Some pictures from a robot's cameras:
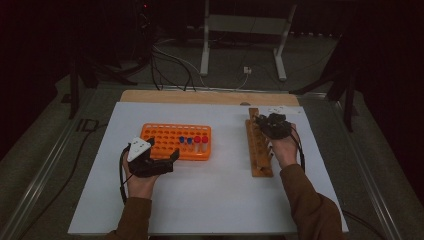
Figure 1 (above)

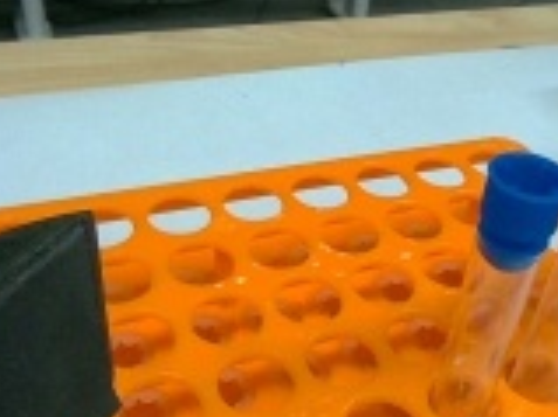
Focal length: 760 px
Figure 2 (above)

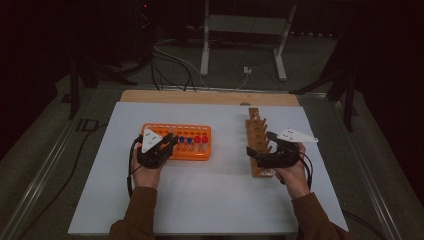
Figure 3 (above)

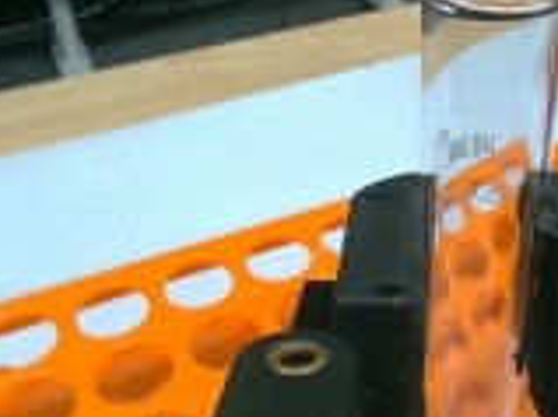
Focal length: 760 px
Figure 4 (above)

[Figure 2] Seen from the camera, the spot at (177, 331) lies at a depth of 19.6 cm.
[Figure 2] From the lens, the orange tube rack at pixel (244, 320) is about 20.4 cm away.
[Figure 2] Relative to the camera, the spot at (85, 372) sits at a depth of 8.7 cm.
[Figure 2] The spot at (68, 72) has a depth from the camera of 43.7 cm.
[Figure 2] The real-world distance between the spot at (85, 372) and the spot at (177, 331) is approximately 10.9 cm.
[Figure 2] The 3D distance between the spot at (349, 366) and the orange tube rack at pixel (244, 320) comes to 3.1 cm.
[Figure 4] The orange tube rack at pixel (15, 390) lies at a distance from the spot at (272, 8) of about 182.4 cm.
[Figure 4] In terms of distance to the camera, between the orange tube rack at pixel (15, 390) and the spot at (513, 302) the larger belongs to the orange tube rack at pixel (15, 390).
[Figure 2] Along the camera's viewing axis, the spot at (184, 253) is 22.1 cm out.
